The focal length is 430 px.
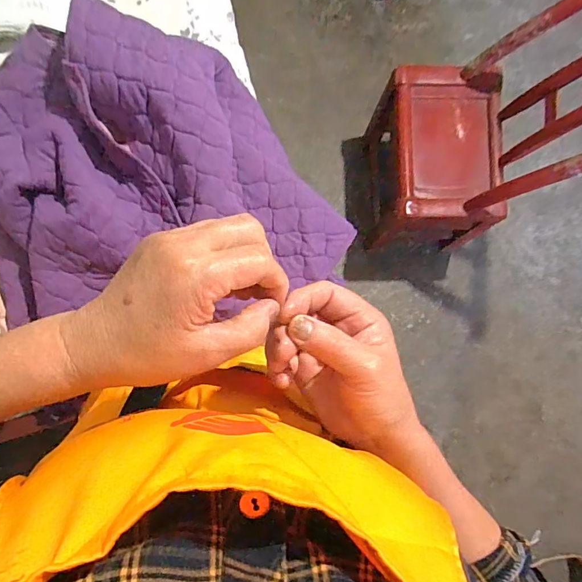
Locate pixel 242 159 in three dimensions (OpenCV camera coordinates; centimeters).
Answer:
(-7.7, -19.4, 69.8)

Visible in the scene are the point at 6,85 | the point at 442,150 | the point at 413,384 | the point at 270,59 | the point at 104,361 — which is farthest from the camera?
the point at 270,59

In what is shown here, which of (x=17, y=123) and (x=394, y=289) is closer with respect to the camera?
(x=17, y=123)

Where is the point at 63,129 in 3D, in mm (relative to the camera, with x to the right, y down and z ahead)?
(-330, -227, 652)

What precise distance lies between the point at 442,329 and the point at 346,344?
1169 mm

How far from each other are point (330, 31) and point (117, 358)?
1526 mm

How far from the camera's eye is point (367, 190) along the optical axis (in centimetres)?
136.9

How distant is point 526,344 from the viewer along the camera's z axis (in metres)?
1.37

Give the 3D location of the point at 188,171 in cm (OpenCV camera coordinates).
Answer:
(-14.8, -16.3, 63.6)

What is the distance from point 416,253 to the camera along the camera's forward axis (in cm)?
135.0

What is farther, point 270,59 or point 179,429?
point 270,59

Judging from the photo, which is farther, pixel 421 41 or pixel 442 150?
pixel 421 41

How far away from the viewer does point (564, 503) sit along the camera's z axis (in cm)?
133.6

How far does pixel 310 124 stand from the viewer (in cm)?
142.1

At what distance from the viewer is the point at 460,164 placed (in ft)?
3.74

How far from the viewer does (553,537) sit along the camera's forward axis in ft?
4.25

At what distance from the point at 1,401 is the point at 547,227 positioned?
1.56 metres

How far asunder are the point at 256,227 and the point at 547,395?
4.692 feet

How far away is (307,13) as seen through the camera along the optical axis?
148.8 centimetres

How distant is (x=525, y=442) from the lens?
1329 millimetres

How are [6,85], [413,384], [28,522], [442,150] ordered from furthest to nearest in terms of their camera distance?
[413,384] → [442,150] → [6,85] → [28,522]

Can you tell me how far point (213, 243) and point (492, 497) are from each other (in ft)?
4.66

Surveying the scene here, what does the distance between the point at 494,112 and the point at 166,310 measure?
3.845ft
